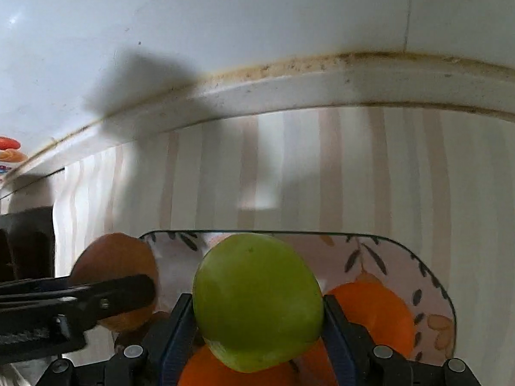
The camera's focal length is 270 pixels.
A tray lid slides in from the camera's right side. Which is hidden last: the green apple at (257, 299) or the brown fruit at (116, 255)?
Answer: the brown fruit
On which side should I place a label so it sits over the brown fruit at (116, 255), left or right?
Answer: left
Would the camera flash's light be stronger by the time it reached the green apple at (257, 299) than at the brown fruit at (116, 255)?
Answer: yes
Relative to the green apple at (257, 299), does the brown fruit at (116, 255) belong to the background or the foreground of the shot?
Answer: the background
